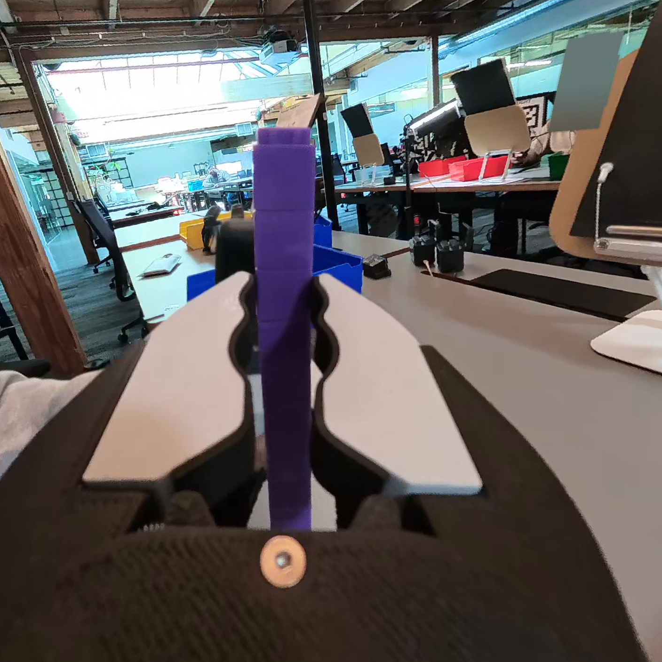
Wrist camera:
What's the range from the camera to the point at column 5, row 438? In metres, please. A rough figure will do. 0.30 m
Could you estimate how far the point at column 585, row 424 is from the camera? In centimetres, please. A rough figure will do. 41 cm
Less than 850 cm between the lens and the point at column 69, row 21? yes
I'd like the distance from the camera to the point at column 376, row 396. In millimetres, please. 84 mm
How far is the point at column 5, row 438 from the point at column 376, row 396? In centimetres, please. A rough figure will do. 38 cm
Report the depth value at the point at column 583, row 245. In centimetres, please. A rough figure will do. 47 cm
